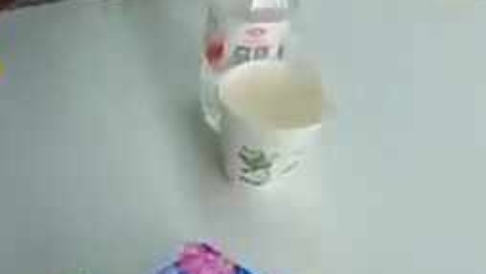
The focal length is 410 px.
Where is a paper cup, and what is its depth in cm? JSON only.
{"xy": [270, 106], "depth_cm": 26.2}
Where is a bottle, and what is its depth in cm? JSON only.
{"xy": [253, 0], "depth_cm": 24.1}
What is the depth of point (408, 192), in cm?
32.2
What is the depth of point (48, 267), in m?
0.22
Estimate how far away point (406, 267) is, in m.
0.27
